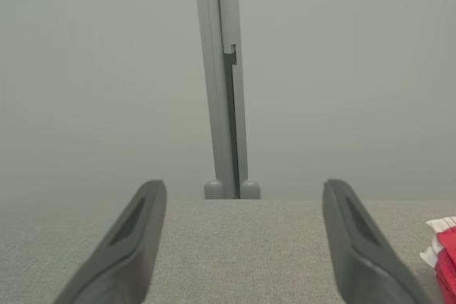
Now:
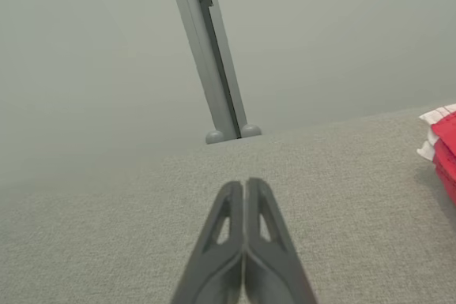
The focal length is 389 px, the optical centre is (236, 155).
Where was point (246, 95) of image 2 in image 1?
[251, 151]
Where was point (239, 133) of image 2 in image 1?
[238, 187]
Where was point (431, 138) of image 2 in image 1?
[436, 246]
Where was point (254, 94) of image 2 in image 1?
[260, 152]
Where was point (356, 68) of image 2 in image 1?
[361, 145]
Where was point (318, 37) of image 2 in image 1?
[330, 111]
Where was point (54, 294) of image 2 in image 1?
out of view
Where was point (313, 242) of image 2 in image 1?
out of view
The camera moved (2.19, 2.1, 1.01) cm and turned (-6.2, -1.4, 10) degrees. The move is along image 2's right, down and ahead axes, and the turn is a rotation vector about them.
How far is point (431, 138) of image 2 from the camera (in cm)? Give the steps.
Match in image 1: (436, 246)
Lens distortion: small
Without the rotation = (436, 246) rotated by (6.2, 1.4, -10) degrees = (454, 167)
Shift in y = 167 - 138 = 29 px
Pixels from centre = 167 - 155 = 12 px
Depth = (focal length * move down - pixels from centre * move ahead) / shift = (389 * 2.1 - 12 * 1.01) / 29 = (816.9 - 12.12) / 29 = 804.78 / 29 = 27.8 cm
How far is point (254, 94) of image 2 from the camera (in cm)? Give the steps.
Match in image 1: (260, 152)
Lens distortion: small
Without the rotation = (260, 152) rotated by (6.2, 1.4, -10) degrees = (265, 105)
Shift in x = 265 - 254 = 11 px
Pixels from centre = 265 - 236 = 29 px
Depth = (focal length * move right - pixels from centre * move ahead) / shift = (389 * 2.19 - 29 * 1.01) / 11 = (851.91 - 29.29) / 11 = 822.62 / 11 = 74.8 cm
